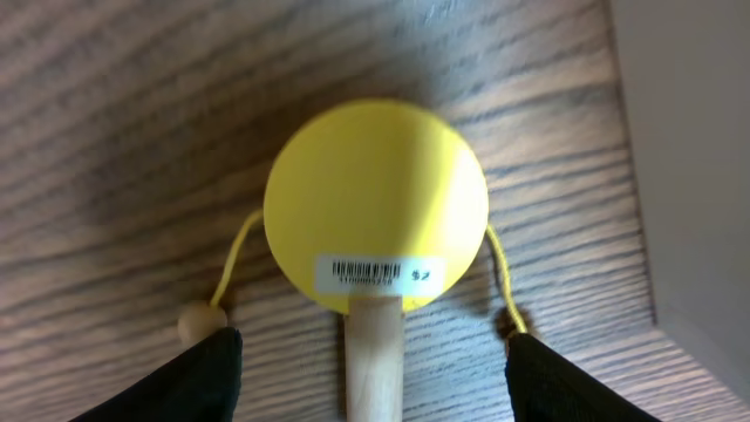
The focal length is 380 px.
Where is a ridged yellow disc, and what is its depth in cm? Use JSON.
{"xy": [376, 189], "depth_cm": 8.2}
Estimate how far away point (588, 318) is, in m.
0.108
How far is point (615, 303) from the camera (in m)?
0.107
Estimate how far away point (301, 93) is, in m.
0.084
